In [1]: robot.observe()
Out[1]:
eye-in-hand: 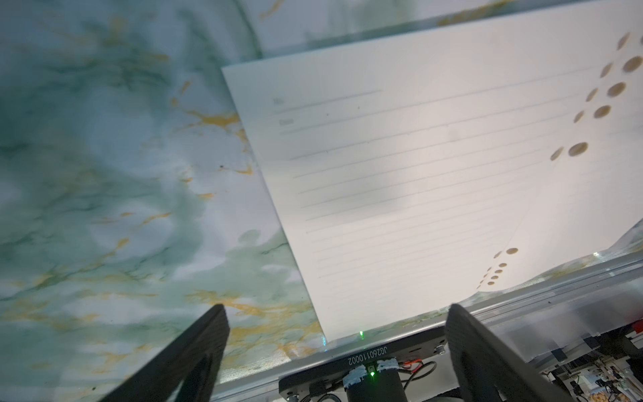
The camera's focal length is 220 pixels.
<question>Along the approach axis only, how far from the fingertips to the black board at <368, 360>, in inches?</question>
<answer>3</answer>
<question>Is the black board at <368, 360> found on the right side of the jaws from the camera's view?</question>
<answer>yes</answer>
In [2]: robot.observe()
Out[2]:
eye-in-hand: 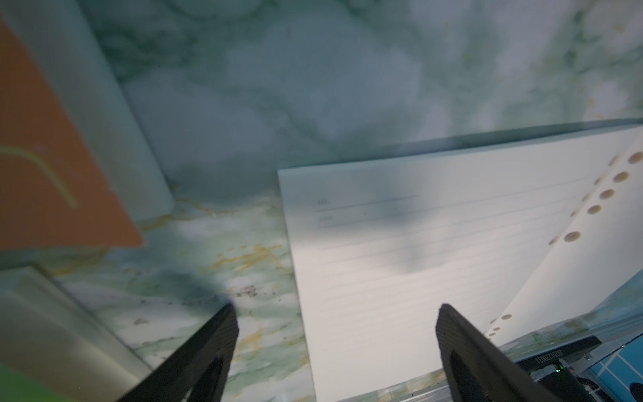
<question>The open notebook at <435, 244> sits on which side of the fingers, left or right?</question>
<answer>right</answer>
